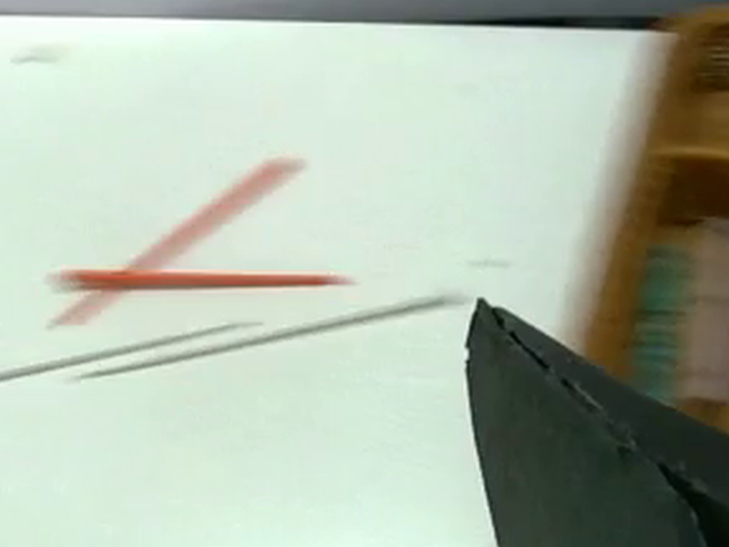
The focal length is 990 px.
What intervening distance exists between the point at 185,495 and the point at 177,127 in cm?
29.4

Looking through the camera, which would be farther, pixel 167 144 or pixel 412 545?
pixel 167 144

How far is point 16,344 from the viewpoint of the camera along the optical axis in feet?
2.008

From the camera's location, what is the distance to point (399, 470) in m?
0.510

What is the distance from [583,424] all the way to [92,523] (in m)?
0.467

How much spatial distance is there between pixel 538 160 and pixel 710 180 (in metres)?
0.108

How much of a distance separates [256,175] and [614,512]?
580 mm

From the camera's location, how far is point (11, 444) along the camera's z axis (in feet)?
1.853

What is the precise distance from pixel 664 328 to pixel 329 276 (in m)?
0.192

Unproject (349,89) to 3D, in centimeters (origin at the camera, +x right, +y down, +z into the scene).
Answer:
(-1.2, -13.0, 69.5)

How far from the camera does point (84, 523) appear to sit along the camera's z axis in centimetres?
52.5

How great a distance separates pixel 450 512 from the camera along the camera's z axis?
0.492 m

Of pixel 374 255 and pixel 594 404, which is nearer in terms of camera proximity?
pixel 594 404

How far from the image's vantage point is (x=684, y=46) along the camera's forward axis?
1.926 feet

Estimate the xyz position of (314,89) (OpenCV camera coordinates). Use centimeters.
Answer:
(-3.7, -13.2, 70.3)

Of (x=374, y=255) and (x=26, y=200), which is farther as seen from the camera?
(x=26, y=200)

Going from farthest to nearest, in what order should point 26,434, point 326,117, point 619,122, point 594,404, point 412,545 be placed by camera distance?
point 326,117
point 619,122
point 26,434
point 412,545
point 594,404

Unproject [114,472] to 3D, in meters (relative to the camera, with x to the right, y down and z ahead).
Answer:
(-0.138, 0.110, 0.541)

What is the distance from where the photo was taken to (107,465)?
21.42 inches

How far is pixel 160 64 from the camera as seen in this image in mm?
762

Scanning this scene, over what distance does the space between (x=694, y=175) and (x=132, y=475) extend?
343 millimetres

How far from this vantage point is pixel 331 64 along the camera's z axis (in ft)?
2.352

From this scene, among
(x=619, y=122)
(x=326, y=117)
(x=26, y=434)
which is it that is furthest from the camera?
(x=326, y=117)
